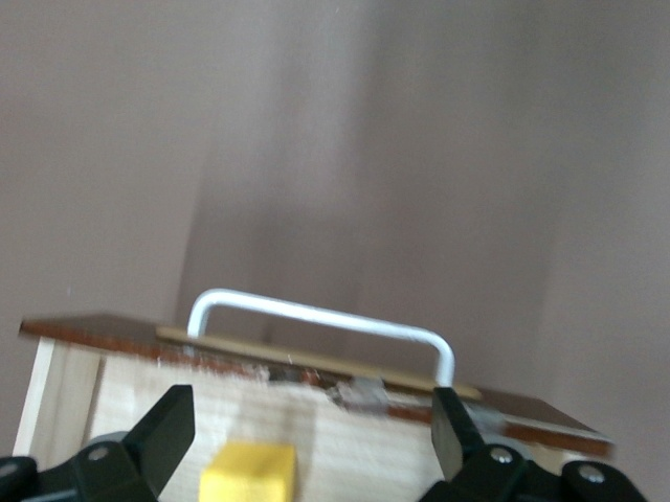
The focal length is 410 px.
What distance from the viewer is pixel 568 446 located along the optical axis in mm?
210

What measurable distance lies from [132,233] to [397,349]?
285mm

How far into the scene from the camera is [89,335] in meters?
0.230

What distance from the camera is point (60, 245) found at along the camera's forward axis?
0.403 m

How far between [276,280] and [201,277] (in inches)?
2.94

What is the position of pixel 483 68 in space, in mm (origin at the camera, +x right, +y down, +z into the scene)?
(141, -182, 392)

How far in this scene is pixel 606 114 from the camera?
0.388 m

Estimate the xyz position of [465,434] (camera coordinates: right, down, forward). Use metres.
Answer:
(0.037, 0.052, 0.117)

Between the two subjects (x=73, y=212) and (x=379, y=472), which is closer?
(x=379, y=472)

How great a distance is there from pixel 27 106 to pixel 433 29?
0.413m

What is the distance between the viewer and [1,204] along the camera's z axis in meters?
0.405

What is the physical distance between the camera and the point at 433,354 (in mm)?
391

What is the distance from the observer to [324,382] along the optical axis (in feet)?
0.718

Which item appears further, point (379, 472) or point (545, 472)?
point (379, 472)

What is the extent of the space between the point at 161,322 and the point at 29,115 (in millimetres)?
249

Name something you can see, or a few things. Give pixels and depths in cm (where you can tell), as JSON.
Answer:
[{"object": "yellow block", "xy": [249, 472], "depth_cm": 26.2}, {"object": "handle", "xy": [324, 316]}]

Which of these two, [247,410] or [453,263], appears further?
[453,263]

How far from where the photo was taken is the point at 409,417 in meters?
0.217
